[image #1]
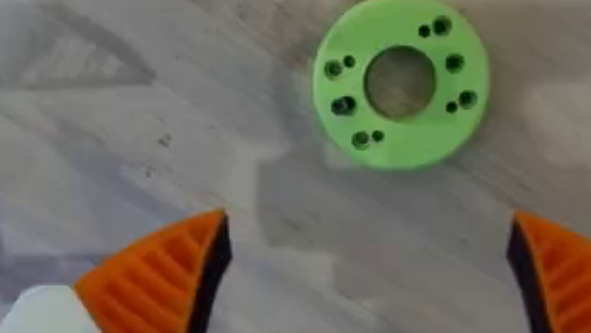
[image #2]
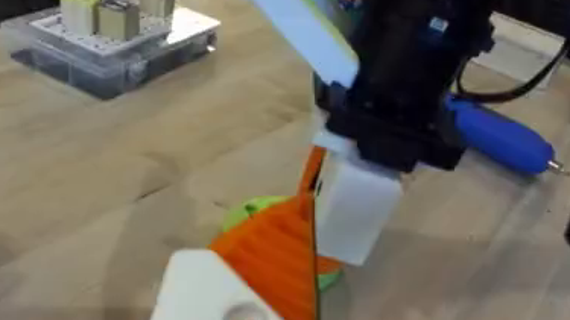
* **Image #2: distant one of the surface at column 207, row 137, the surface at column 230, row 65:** The surface at column 230, row 65.
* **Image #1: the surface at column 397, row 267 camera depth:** 0.34 meters.
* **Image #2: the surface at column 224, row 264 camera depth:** 0.12 meters.
